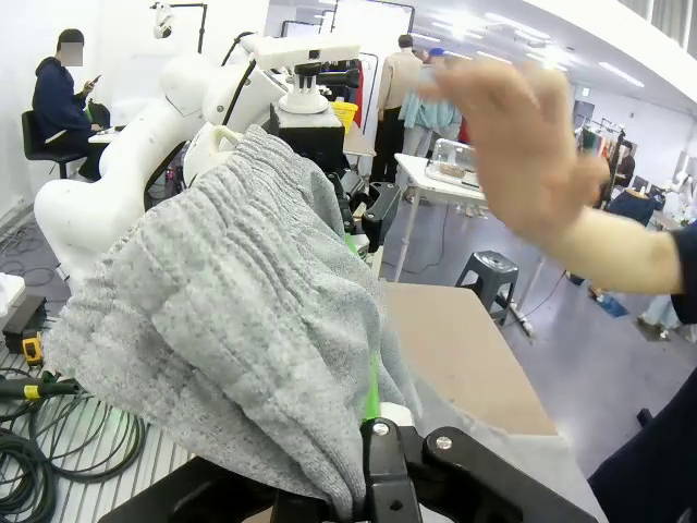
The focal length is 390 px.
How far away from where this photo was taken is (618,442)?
1.619 metres

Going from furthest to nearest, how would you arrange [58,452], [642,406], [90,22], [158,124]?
[90,22] > [642,406] > [158,124] > [58,452]

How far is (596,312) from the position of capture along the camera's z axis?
2776 mm

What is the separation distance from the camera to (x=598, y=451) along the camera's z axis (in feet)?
5.146

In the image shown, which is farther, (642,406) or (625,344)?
(625,344)

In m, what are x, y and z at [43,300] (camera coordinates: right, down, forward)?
(-0.736, 0.071, 0.748)

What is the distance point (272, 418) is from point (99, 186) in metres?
0.633

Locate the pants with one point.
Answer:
(252, 328)

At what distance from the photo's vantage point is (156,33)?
6.056 feet

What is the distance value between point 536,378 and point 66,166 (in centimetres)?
338.4

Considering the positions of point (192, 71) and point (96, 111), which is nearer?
point (192, 71)

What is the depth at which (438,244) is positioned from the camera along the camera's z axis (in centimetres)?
324.6

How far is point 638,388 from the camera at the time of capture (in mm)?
2009

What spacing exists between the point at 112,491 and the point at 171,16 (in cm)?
241.2

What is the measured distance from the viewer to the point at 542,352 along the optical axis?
2.232 m

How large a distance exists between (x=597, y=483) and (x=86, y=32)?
4096 mm

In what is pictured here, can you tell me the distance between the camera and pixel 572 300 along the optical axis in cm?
288.4

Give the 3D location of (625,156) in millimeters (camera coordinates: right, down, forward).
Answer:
(3777, -1564, 4323)
